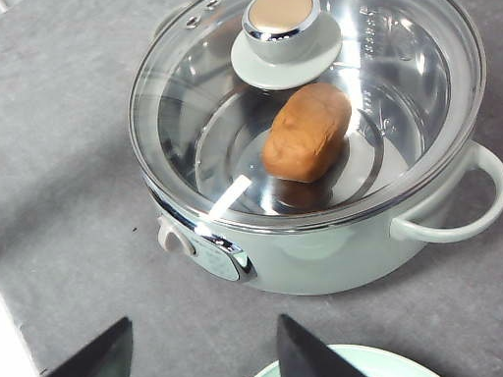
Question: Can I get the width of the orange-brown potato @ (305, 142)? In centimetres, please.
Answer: 5.8 cm

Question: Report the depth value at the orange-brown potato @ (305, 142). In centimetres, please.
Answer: 33.5 cm

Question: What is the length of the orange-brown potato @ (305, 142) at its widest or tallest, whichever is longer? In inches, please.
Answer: 3.2 in

